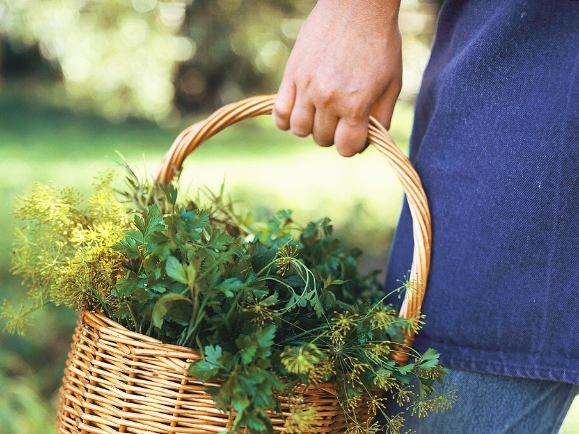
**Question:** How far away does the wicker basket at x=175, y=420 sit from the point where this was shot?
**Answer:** I'd say 32.5 inches.

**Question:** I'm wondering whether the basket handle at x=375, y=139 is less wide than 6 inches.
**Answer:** no

